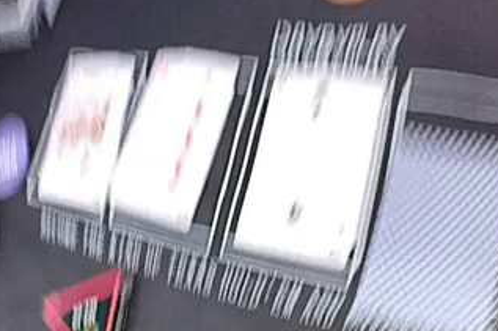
Judging from the image, the card @ <168, 152> is about 10.8 cm long.
The range from the camera to the red triangle marker is 28.1 cm.
